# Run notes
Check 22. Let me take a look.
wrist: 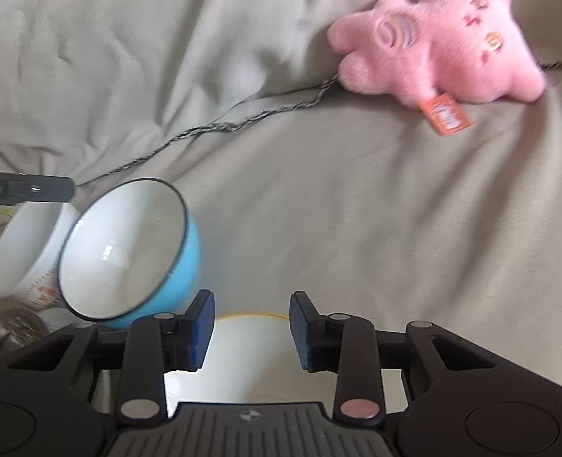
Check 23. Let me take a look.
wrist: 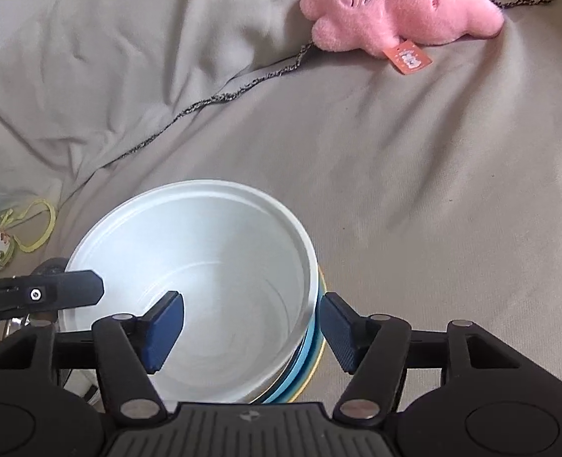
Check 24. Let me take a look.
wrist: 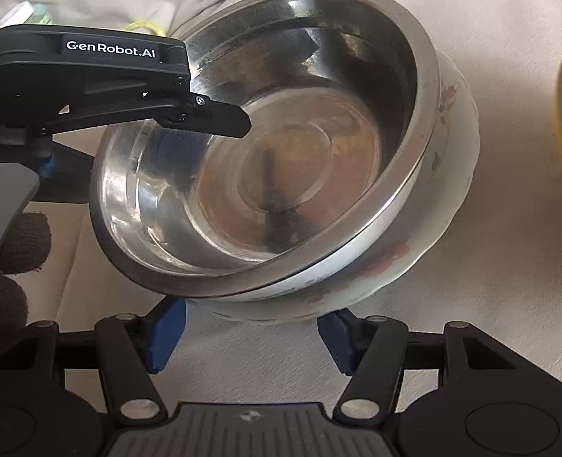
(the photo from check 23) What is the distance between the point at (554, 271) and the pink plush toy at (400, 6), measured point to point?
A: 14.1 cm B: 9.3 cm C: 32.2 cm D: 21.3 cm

C: 32.2 cm

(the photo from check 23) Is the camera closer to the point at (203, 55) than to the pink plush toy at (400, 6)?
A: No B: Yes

A: No

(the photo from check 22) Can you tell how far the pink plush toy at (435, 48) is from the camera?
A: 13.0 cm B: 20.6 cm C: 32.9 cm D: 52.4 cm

C: 32.9 cm

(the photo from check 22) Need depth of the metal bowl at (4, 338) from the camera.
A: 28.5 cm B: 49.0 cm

A: 28.5 cm

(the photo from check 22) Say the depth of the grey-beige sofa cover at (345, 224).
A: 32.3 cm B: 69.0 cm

A: 32.3 cm

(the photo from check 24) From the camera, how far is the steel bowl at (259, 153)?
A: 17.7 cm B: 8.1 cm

A: 17.7 cm

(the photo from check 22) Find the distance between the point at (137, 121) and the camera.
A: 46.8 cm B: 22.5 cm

A: 46.8 cm

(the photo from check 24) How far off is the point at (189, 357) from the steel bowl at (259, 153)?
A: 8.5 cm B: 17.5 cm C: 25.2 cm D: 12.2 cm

D: 12.2 cm

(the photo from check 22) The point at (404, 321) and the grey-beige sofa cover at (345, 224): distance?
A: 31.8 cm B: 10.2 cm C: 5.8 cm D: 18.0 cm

B: 10.2 cm

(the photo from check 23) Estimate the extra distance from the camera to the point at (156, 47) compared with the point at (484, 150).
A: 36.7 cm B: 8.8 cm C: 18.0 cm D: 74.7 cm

C: 18.0 cm

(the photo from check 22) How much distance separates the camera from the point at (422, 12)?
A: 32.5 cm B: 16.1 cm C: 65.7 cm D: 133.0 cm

A: 32.5 cm

